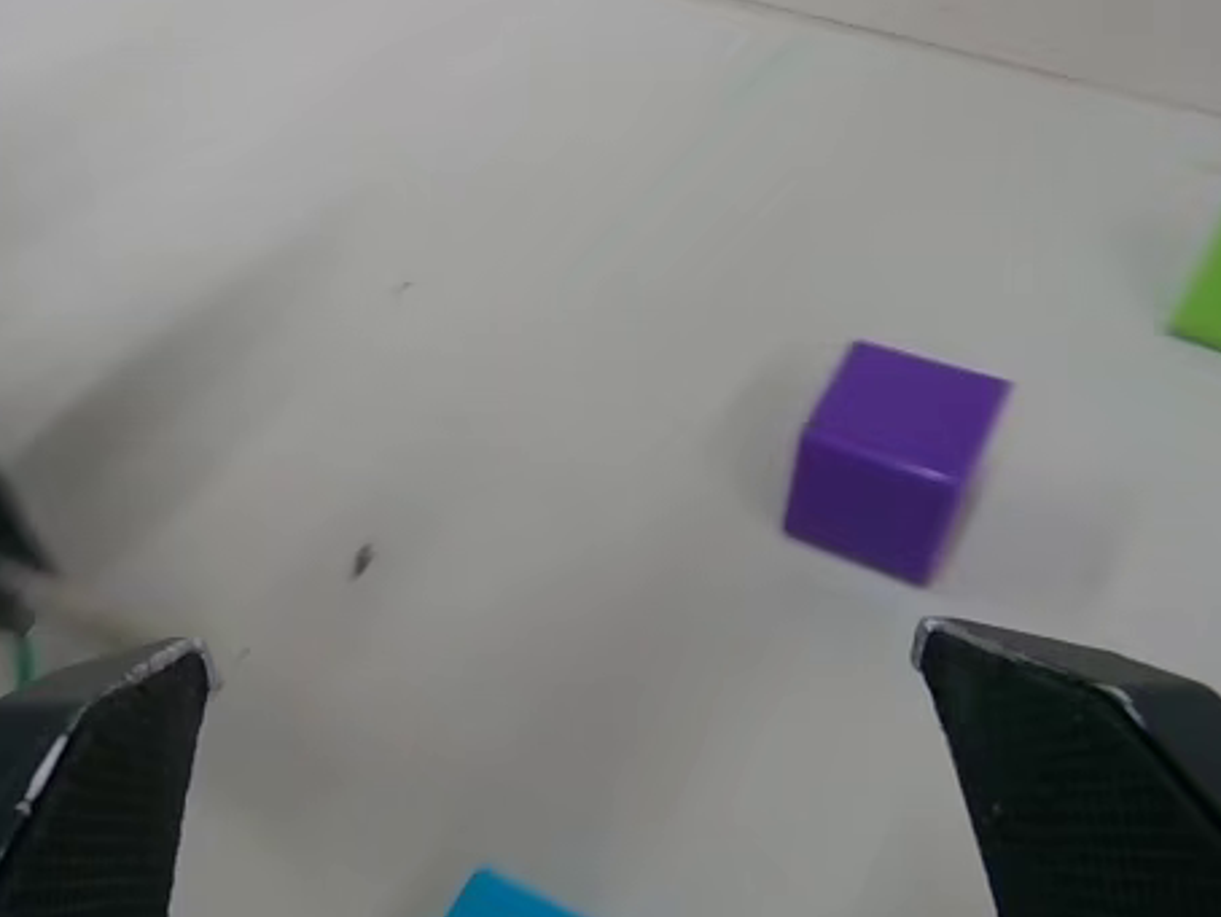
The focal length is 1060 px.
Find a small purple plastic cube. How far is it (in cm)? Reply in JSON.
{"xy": [891, 445], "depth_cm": 17.8}
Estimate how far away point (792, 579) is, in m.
0.196
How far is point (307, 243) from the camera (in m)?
0.280
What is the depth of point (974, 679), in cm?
9.3
